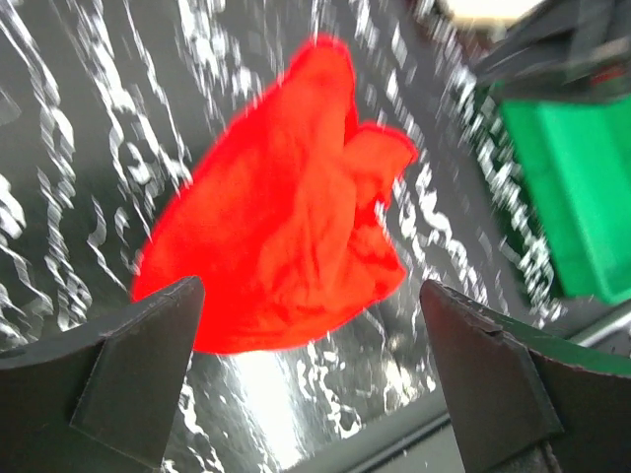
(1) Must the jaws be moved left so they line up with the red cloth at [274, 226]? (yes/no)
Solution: Yes
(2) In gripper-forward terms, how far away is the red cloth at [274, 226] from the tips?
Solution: 14.6 cm
